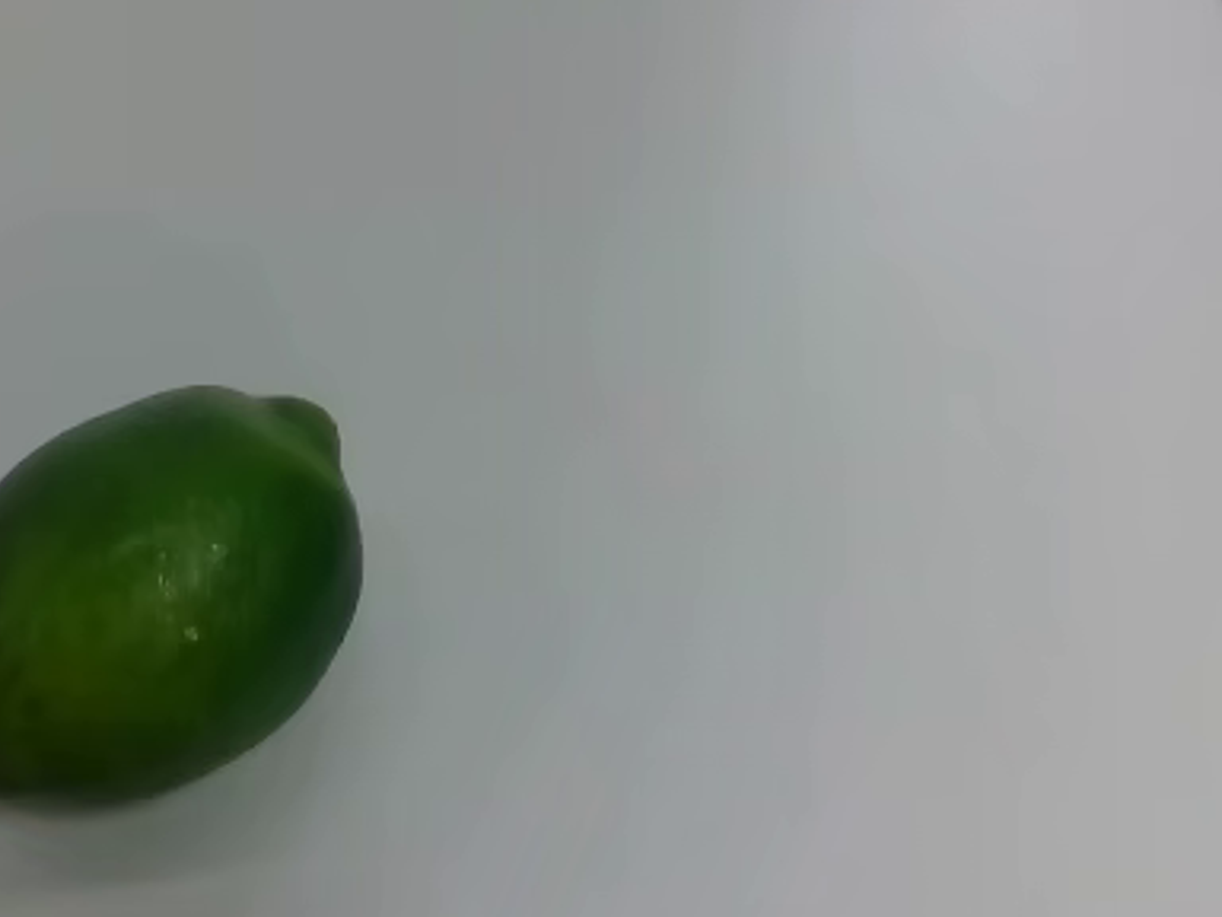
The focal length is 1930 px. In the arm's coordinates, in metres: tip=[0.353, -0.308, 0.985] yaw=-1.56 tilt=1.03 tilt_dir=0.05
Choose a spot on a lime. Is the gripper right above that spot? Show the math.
Lime: at (147, 590)
Going straight down, the gripper lands: below the image
Error right in the image: about -0.061 m
Error up in the image: about 0.118 m
Image right, in the arm's axes = (cos(yaw), sin(yaw)) = (cos(-1.56), sin(-1.56)) = (0.011, -1.000)
Image up, in the arm's axes = (-sin(yaw), cos(yaw)) = (1.000, 0.011)
Move = error right * image right + error up * image up = -0.061 * (0.011, -1.000) + 0.118 * (1.000, 0.011) = (0.117, 0.062) m
New position = tip + move = (0.353, -0.308) + (0.117, 0.062) = (0.470, -0.246) m
Length of the move = sqrt(0.117^2 + 0.062^2) = 0.132 m
Lined up (within 0.02 m)? 0.132 >= 0.02, so no
